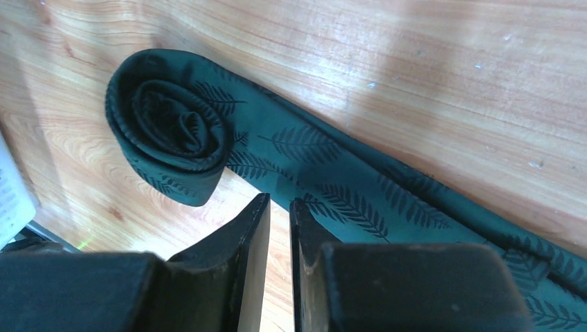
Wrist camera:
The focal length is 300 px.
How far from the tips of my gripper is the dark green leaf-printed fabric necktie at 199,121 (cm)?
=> It measures 5.4cm.
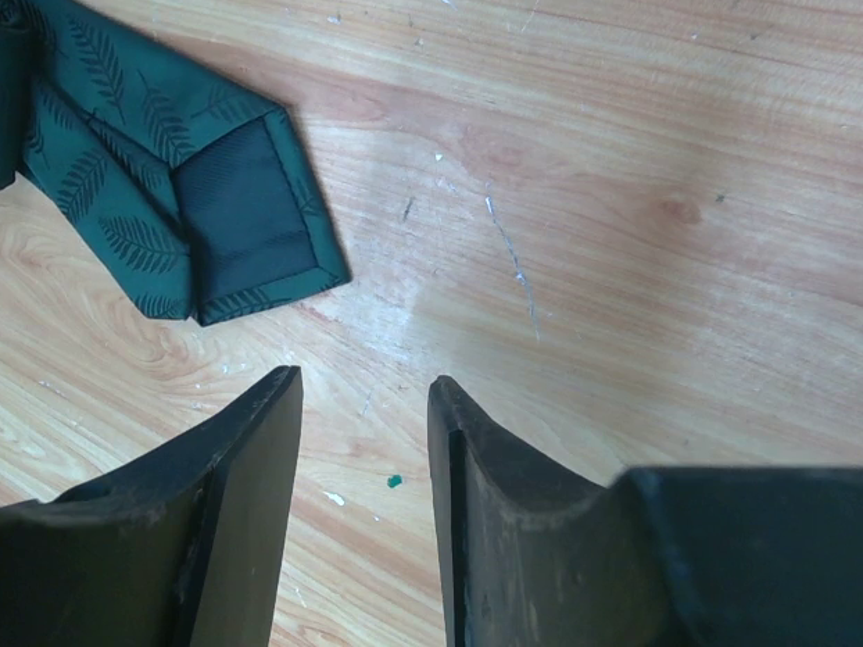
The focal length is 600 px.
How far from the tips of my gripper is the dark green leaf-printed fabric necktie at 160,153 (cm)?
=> It measures 11.2cm.
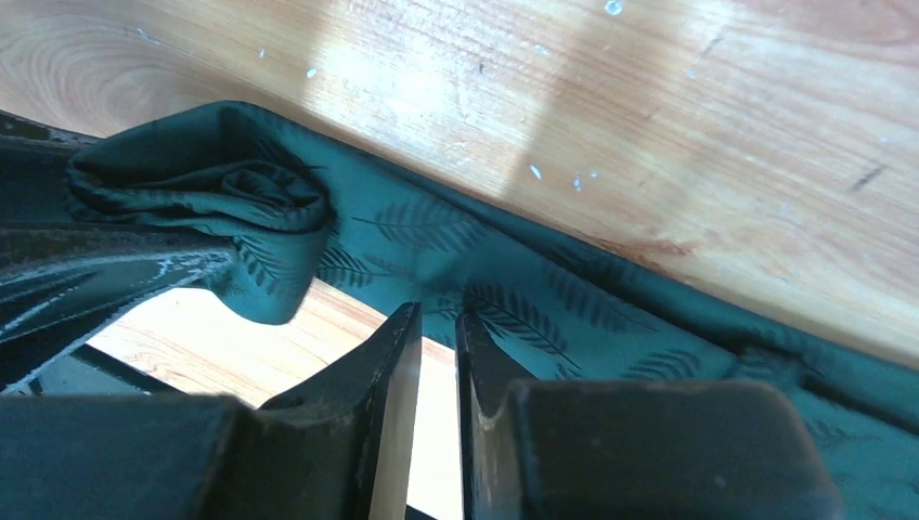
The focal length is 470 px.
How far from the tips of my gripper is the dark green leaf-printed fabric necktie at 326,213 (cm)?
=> It measures 4.6cm.
